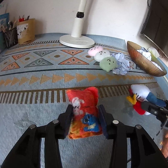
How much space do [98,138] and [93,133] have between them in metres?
0.024

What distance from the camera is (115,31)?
0.394m

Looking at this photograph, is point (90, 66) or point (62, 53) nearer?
point (90, 66)

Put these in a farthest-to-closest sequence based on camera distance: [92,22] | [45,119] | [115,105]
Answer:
[92,22] → [115,105] → [45,119]

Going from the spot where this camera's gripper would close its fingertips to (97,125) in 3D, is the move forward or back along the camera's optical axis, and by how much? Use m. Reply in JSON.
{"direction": "back", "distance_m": 0.037}

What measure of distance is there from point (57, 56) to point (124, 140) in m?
0.245

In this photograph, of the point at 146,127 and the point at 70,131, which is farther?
the point at 146,127

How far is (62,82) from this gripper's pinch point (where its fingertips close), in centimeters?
7.0

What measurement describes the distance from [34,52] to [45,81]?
0.518ft

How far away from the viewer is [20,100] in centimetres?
11.3

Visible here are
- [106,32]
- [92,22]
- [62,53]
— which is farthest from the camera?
[106,32]

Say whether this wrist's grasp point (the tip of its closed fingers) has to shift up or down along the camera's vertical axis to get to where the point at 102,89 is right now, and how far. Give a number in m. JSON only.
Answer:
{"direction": "up", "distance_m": 0.027}

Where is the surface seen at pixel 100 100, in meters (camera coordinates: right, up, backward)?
(0.033, -0.031, -0.151)

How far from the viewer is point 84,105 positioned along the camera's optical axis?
10.7cm

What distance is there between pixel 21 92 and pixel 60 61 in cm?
13.1

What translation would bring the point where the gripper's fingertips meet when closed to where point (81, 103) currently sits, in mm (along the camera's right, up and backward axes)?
(-4, 11, 22)

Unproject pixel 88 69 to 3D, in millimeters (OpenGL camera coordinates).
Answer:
(12, 36, -204)

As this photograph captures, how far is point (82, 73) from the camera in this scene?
191 millimetres

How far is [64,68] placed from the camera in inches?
7.50

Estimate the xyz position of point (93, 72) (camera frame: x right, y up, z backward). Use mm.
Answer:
(26, 29, -202)

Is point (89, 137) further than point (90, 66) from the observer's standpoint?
No

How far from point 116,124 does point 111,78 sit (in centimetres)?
15.1

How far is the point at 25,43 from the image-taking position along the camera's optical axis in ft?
0.837

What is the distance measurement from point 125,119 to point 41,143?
0.152 metres

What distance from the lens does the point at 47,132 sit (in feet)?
0.190

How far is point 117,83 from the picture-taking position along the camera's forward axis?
192 millimetres

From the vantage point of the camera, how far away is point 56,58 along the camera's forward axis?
8.40 inches
